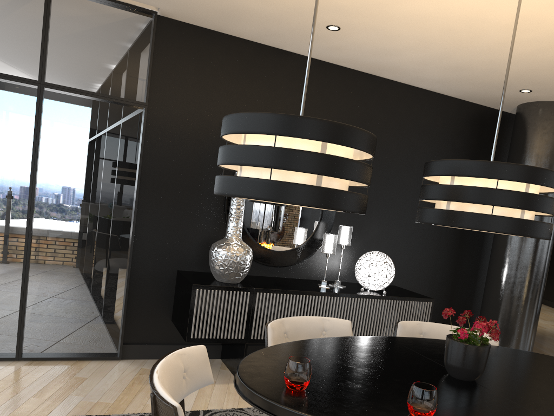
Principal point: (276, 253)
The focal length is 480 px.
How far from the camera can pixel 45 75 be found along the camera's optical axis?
11.2 feet

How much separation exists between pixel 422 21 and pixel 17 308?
3.52 m

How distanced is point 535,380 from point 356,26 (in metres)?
2.57

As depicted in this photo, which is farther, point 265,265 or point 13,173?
point 265,265

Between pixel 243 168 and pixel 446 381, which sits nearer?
pixel 243 168

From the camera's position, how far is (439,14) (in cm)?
302

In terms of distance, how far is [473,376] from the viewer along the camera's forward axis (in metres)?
2.04

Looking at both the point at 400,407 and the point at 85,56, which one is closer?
the point at 400,407

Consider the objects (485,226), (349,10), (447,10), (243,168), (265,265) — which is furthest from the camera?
(265,265)

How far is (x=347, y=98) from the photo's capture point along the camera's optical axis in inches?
173

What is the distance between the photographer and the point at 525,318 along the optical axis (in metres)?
4.72

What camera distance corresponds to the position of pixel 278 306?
148 inches

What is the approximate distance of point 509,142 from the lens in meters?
5.21

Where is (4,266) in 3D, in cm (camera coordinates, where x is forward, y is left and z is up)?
(350, 200, -9)

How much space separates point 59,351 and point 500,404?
319 centimetres

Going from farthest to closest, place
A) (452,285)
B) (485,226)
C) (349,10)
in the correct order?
(452,285), (349,10), (485,226)

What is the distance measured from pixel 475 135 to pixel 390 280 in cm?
201

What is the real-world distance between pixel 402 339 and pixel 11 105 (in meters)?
3.07

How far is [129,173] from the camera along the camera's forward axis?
374cm

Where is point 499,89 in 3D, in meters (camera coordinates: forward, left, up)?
(4.40, -2.05, 1.51)

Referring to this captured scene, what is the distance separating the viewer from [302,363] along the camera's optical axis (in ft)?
5.50

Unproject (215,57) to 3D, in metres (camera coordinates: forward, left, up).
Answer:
(3.88, 0.50, 1.59)

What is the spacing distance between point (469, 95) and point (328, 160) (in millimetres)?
3927
